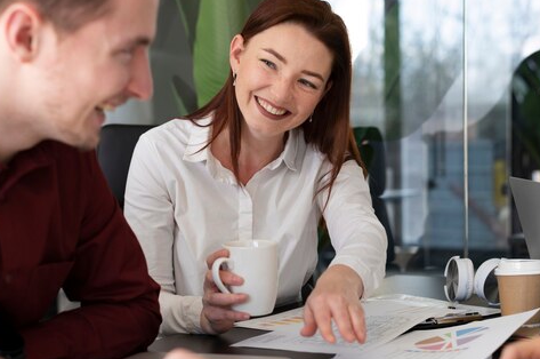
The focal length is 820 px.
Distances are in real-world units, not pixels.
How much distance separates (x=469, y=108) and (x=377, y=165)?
577 mm

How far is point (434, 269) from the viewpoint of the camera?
4.04m

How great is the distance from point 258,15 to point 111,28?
3.04 feet

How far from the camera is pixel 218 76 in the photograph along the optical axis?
383 cm

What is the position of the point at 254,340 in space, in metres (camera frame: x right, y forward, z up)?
(-0.03, 1.31, -0.26)

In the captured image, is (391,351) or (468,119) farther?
(468,119)

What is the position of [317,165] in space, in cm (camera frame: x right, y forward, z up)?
(12, 203, 4)

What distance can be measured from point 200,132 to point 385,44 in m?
2.15

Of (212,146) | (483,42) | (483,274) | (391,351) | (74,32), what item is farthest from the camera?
(483,42)

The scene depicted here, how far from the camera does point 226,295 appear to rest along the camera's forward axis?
135 centimetres

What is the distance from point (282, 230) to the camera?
1.95 m

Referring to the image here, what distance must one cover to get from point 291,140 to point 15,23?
1.14 meters

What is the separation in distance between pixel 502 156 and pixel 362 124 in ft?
2.22

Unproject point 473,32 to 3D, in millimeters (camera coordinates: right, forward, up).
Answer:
(951, 3871, 687)

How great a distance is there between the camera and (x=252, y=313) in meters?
1.37

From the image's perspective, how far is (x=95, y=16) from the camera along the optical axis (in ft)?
3.24

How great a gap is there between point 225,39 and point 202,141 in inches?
78.9

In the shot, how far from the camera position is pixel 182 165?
1891 millimetres

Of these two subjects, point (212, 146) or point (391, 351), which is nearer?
point (391, 351)

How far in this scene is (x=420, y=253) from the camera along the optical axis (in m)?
4.04

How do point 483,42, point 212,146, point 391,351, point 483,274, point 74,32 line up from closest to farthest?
point 74,32 → point 391,351 → point 483,274 → point 212,146 → point 483,42

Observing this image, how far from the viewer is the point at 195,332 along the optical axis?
56.0 inches

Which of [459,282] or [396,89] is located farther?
[396,89]
